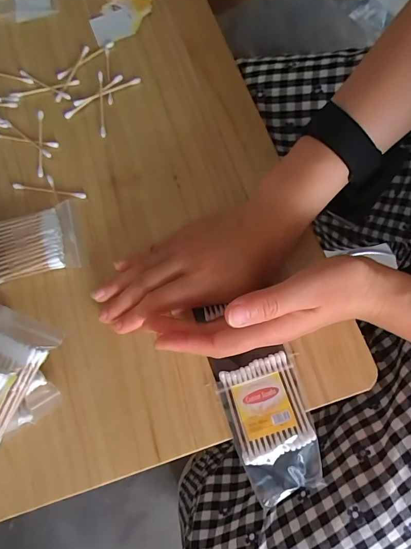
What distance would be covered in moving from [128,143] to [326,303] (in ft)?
0.841

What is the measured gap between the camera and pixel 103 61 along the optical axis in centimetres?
40.5

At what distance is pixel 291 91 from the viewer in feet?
1.239

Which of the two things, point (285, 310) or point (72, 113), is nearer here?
point (285, 310)

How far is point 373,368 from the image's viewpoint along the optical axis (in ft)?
0.895

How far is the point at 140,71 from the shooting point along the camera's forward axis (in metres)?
0.400

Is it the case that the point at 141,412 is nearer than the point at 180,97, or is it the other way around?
the point at 141,412

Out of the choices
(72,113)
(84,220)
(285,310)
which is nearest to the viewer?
(285,310)

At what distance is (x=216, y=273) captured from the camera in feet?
0.846

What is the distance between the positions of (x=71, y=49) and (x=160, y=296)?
32.6cm

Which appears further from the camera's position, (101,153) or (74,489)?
(101,153)

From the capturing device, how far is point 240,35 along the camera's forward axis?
782mm

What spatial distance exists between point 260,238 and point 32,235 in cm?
19.9

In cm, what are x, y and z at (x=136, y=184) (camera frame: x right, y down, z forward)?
(-6.5, -8.3, 34.6)

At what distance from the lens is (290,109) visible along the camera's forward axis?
382 millimetres

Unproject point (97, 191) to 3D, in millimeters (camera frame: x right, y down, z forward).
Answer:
(-103, -76, 344)

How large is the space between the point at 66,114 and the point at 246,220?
234 millimetres

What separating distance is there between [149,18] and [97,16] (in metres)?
0.059

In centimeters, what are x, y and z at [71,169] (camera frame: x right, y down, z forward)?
(-13.0, -9.9, 35.3)

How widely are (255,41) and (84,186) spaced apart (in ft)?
2.063

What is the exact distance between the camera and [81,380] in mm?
276

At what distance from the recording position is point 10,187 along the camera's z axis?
1.160 feet

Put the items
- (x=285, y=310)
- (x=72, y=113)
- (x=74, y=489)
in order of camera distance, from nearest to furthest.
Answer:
(x=285, y=310) < (x=74, y=489) < (x=72, y=113)
